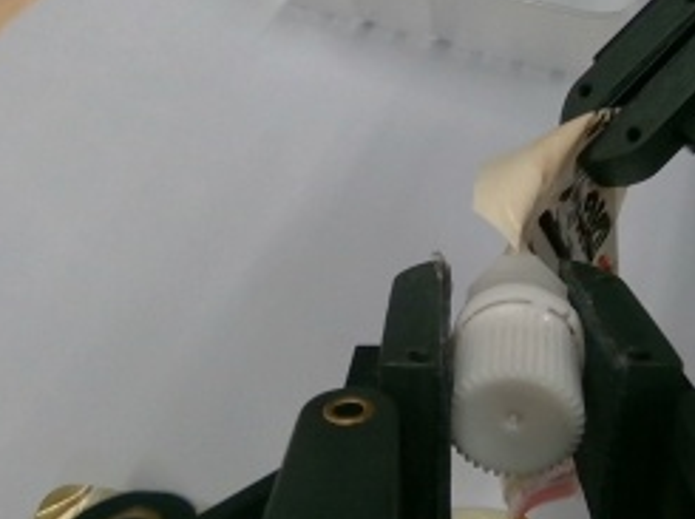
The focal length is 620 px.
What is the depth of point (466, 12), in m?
0.343
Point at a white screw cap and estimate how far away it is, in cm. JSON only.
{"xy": [517, 358], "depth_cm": 8.4}
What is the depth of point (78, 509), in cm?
21.4
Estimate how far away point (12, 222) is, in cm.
31.2
